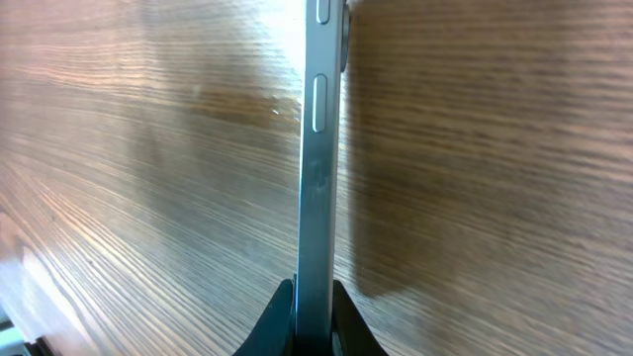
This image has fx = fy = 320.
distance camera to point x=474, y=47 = 10.8 cm
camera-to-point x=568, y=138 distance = 9.6 cm
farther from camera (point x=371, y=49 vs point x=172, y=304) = point x=172, y=304
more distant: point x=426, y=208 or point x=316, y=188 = point x=426, y=208
